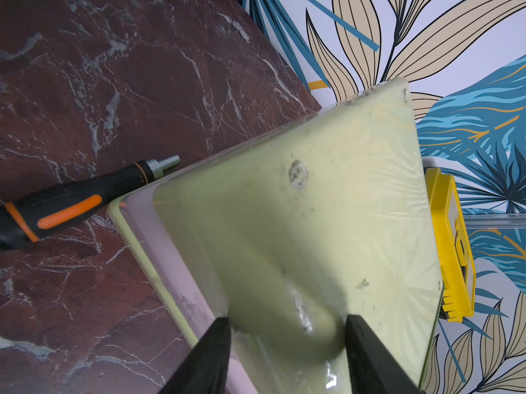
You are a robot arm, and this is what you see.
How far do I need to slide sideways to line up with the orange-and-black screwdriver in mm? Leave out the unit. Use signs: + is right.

-174

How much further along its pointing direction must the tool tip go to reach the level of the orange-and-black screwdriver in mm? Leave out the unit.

97

